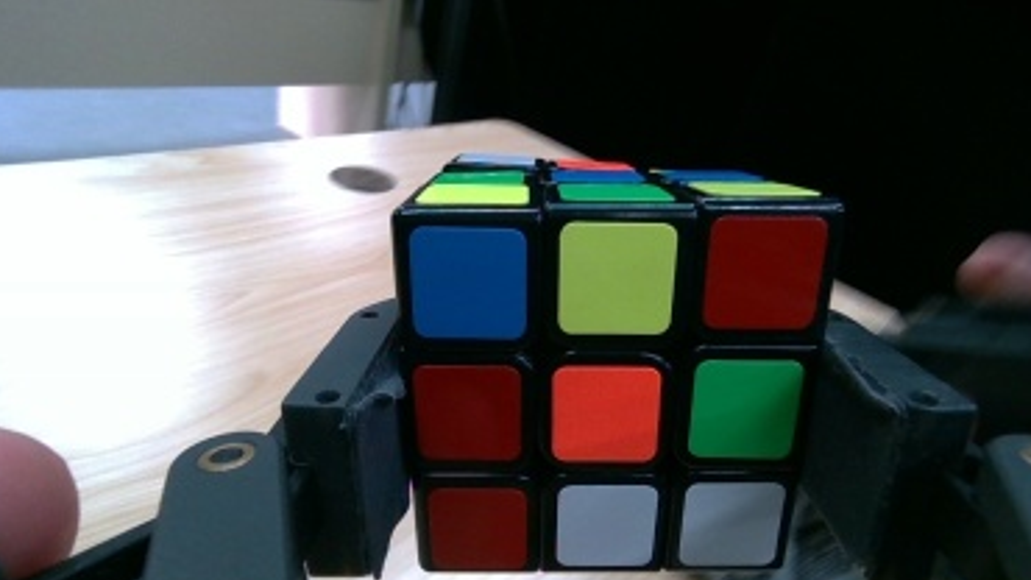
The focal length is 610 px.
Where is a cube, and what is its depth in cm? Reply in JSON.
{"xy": [611, 375], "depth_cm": 8.6}
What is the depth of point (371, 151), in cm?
50.9
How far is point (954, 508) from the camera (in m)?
0.07
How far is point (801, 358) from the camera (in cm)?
8.5
